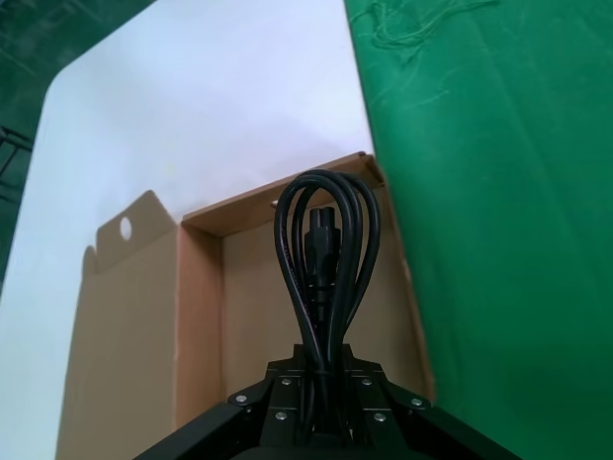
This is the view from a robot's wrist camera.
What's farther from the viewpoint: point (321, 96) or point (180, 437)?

point (321, 96)

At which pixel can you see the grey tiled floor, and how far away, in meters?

not in this picture

